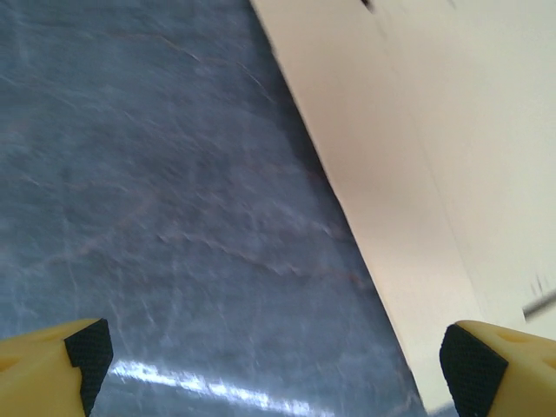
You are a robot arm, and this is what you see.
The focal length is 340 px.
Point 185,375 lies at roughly 144 mm from the camera.
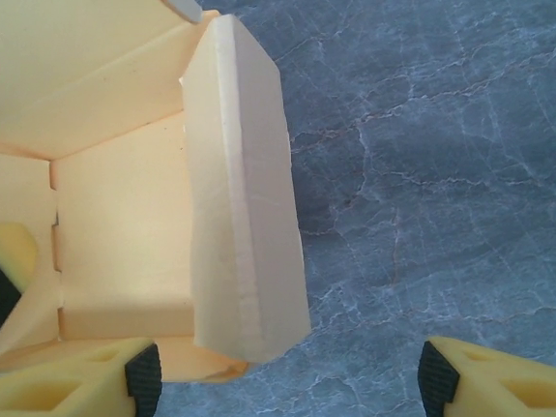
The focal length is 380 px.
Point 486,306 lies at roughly 182 mm from the camera.
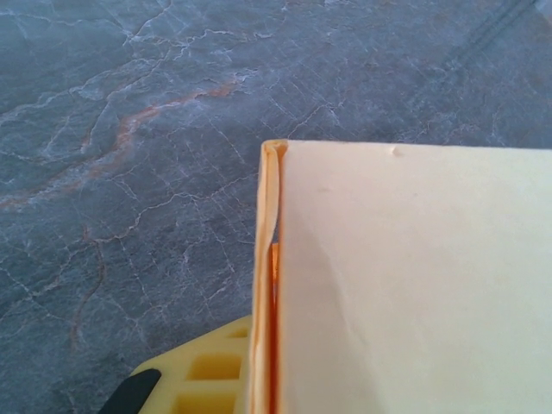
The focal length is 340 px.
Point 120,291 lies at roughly 125 mm from the camera.
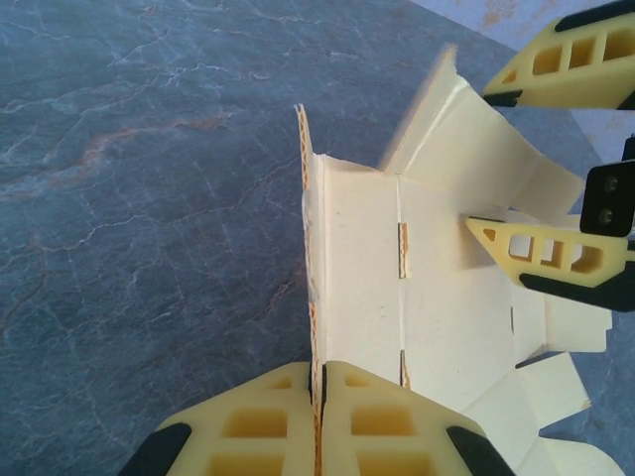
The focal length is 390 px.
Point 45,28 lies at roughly 194 mm from the camera.
